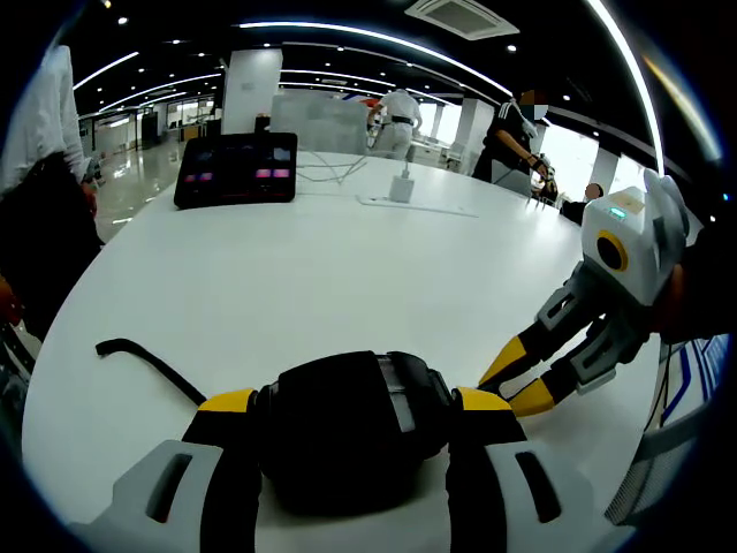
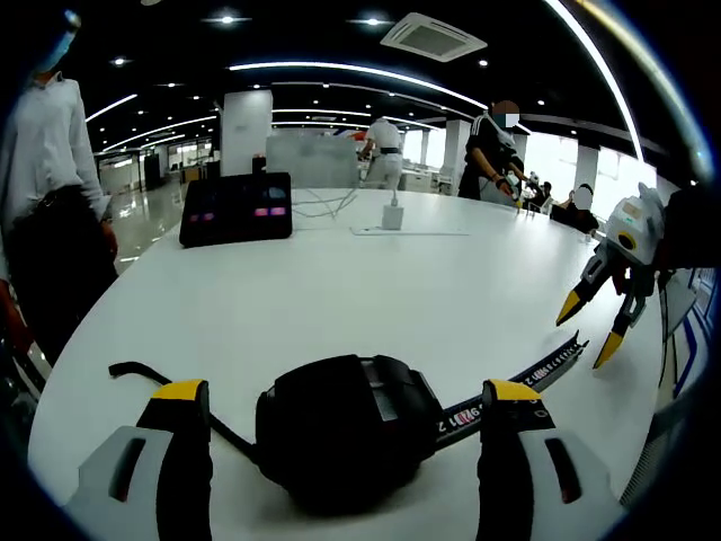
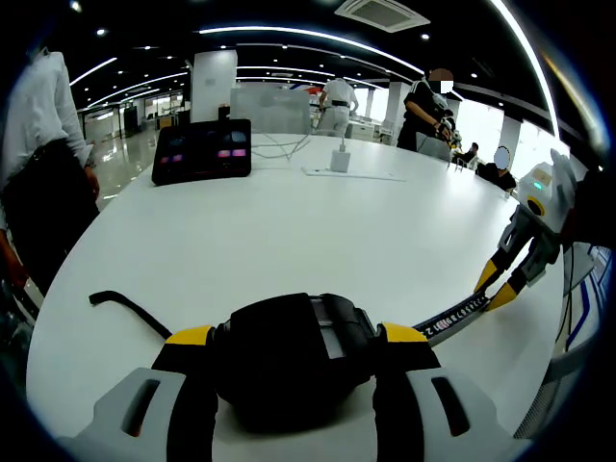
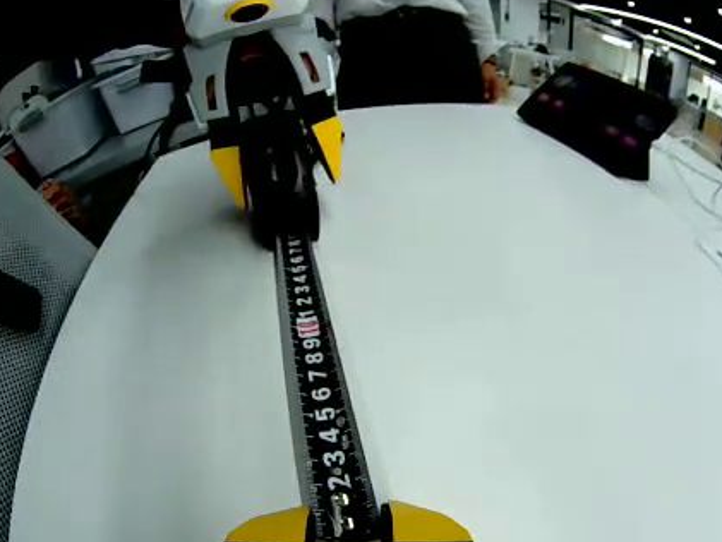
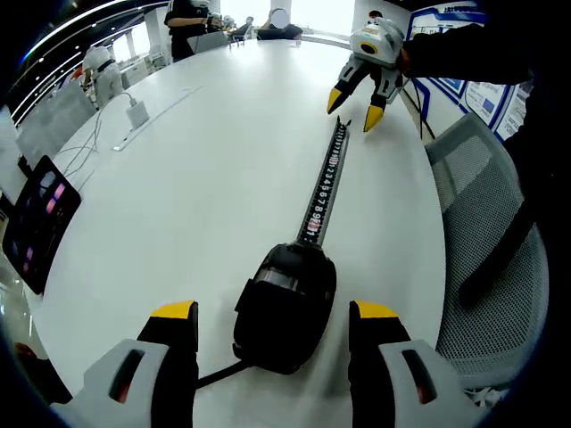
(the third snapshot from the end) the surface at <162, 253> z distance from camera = 20.5 cm.
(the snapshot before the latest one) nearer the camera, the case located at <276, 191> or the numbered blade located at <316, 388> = The numbered blade.
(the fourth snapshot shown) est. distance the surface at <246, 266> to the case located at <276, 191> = 5.8 cm.
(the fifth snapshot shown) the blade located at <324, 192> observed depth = 21.5 cm.
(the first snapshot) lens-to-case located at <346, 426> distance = 7.0 cm.
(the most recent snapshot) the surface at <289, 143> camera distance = 26.7 cm.
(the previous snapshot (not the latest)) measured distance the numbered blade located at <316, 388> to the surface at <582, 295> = 17.4 cm.
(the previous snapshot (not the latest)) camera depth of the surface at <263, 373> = 17.6 cm.
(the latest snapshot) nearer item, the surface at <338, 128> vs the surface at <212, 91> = The surface at <338, 128>.
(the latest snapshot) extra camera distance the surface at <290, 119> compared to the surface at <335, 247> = 11.0 cm.
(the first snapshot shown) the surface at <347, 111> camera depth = 92.3 cm.
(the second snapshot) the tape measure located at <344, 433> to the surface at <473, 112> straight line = 600.7 cm.
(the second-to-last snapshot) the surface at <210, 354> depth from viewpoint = 18.8 cm.
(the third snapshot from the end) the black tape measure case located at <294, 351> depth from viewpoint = 6.7 cm.
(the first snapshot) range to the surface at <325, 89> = 469.1 cm.
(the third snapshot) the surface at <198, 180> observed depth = 38.8 cm.
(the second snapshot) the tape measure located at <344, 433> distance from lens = 6.9 cm.
